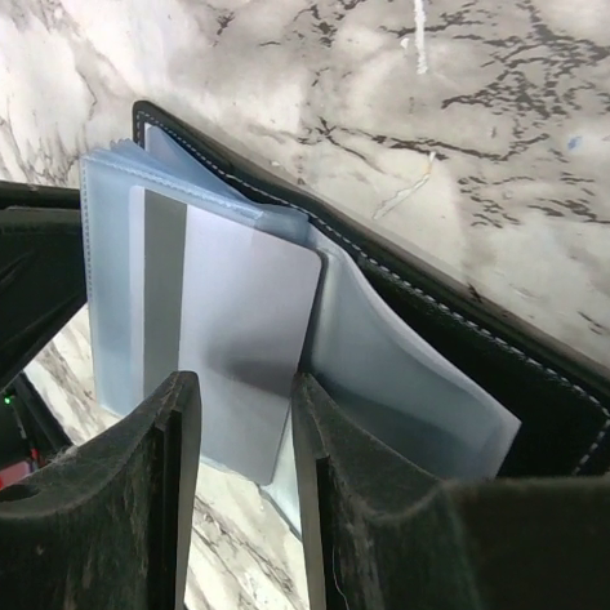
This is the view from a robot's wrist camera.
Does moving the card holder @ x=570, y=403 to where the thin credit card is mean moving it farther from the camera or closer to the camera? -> farther
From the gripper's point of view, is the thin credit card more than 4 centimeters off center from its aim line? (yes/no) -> no
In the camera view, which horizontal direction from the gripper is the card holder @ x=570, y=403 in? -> right
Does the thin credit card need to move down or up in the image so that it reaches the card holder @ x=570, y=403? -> down
